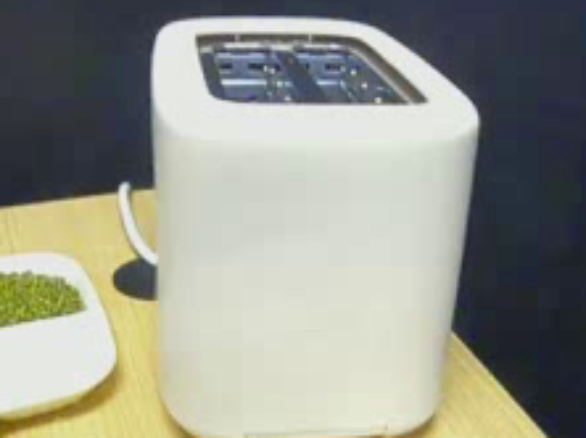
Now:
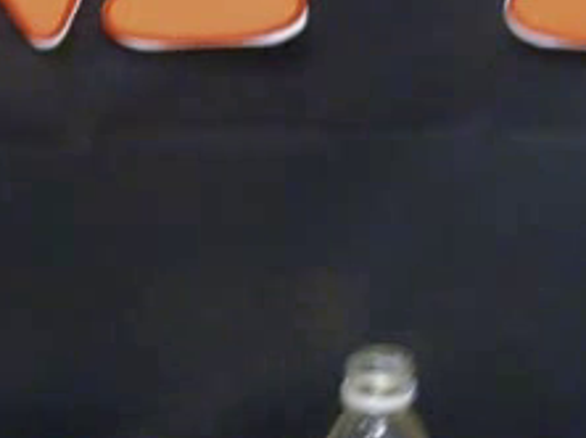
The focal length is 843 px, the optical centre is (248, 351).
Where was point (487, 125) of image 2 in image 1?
out of view
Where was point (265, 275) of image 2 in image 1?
out of view
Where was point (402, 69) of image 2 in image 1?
out of view
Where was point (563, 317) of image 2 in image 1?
out of view
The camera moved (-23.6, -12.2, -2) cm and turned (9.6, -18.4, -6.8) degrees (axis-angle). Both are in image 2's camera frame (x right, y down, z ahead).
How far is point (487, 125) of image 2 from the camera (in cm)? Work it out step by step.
Match in image 1: out of view, so can't triangulate
Estimated depth ≈ 61.2 cm
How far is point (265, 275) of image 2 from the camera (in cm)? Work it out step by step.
Match in image 1: out of view, so can't triangulate
Estimated depth ≈ 66.0 cm
